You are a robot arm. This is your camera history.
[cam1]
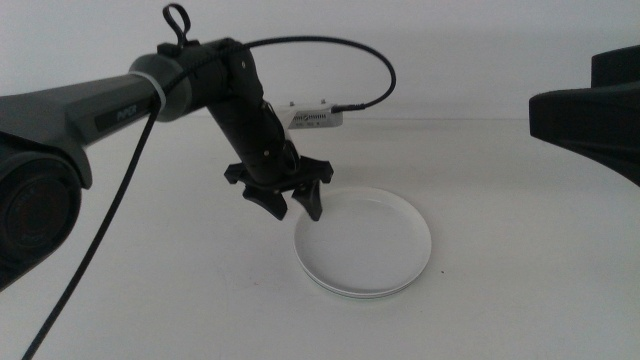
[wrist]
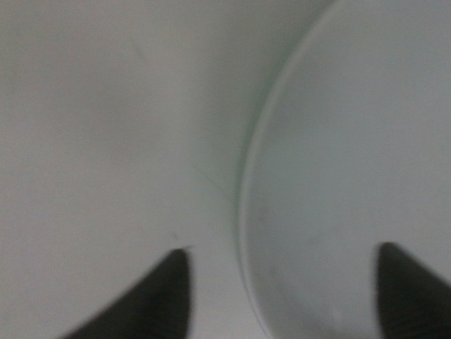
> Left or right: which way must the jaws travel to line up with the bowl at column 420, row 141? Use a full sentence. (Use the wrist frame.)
For alignment with the bowl at column 420, row 141, the direction of travel is right.
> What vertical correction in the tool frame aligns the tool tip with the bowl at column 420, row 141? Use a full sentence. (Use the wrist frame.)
On the wrist cam picture, the bowl at column 420, row 141 is away from where the fingers aim, vertically, by 1.7 centimeters up.
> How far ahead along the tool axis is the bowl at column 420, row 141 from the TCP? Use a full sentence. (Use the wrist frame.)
In the gripper's forward direction, the gap from the tips to the bowl at column 420, row 141 measures 6.6 centimeters.
